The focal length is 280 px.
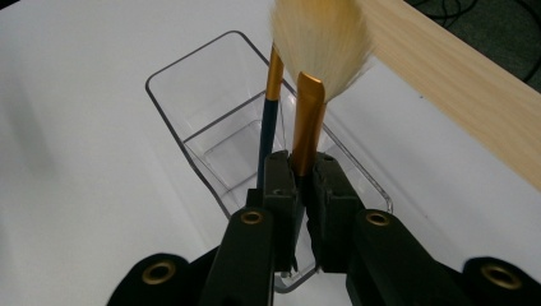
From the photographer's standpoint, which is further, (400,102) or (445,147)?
(400,102)

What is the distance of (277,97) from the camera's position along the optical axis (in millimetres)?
140

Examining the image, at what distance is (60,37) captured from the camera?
1.058 ft

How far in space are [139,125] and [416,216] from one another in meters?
0.251

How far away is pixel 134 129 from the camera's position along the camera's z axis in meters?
0.263

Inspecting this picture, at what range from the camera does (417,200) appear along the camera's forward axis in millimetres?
208

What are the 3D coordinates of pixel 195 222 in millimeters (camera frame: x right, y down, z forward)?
(-59, 55, 220)

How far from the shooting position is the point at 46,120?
0.914ft

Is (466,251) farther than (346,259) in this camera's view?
Yes

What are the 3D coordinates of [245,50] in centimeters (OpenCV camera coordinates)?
(-1.4, -5.9, 15.9)

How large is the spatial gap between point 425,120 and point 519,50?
139.2cm

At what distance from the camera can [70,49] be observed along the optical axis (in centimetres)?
31.4

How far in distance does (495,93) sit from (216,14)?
29.9 cm

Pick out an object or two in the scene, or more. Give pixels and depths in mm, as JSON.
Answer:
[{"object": "brush", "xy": [315, 96], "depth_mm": 81}]

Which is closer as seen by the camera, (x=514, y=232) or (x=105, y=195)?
(x=514, y=232)

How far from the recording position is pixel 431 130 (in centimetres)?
23.2

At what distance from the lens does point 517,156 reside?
243 millimetres

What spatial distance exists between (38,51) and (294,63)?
1.216 ft
